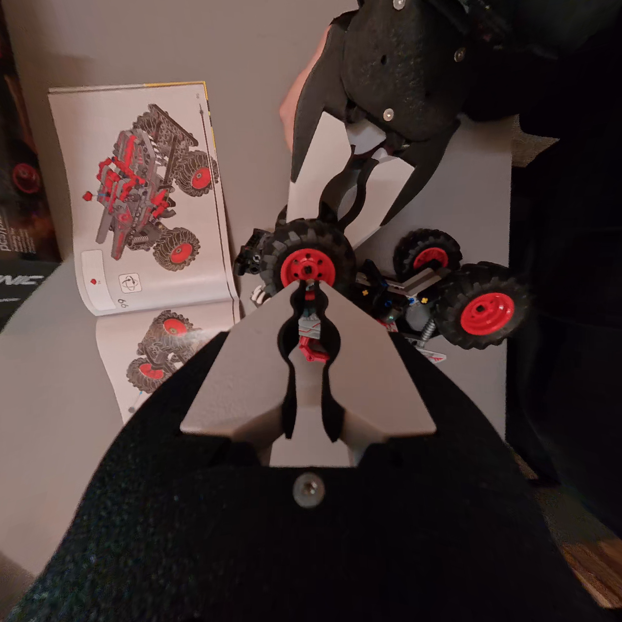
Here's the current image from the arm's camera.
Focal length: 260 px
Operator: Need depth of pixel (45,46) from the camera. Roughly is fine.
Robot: Looks like 0.21 meters.
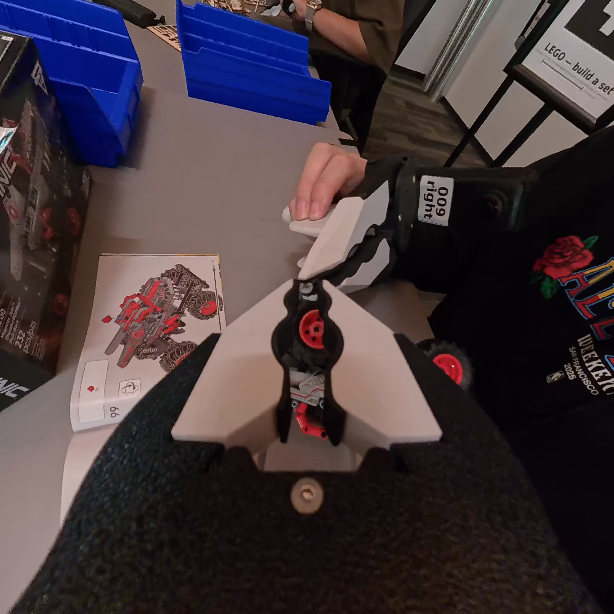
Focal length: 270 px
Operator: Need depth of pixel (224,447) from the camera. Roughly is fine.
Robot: Looks like 0.06 meters.
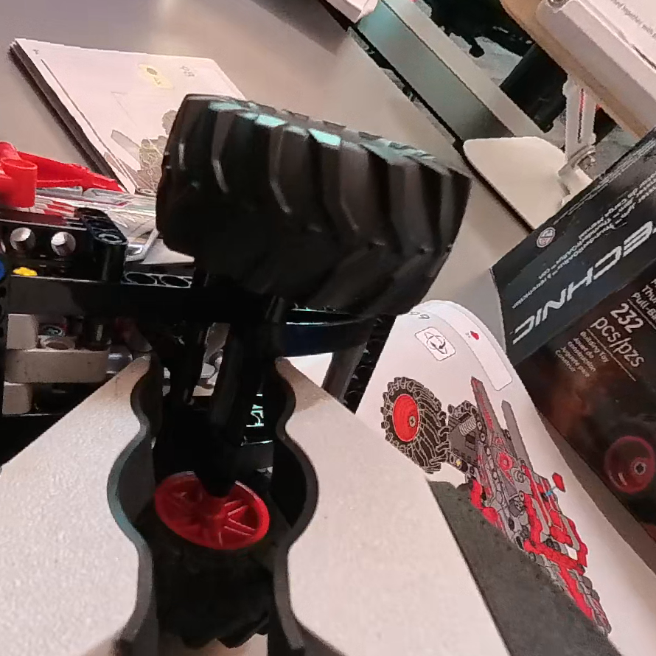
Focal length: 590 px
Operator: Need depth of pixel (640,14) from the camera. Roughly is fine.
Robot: Looks like 0.39 meters.
